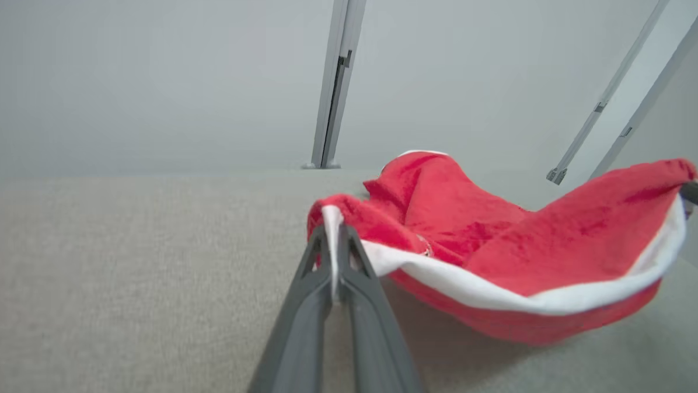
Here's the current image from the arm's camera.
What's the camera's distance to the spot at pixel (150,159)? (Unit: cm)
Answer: It's 55.6 centimetres away.
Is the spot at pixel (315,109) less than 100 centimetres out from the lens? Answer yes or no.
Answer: Yes.
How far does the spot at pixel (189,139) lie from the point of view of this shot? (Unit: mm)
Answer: 567 millimetres.
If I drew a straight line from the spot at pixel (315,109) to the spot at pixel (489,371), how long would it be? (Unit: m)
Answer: My estimate is 0.575 metres.
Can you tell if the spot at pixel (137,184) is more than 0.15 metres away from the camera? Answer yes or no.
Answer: Yes.
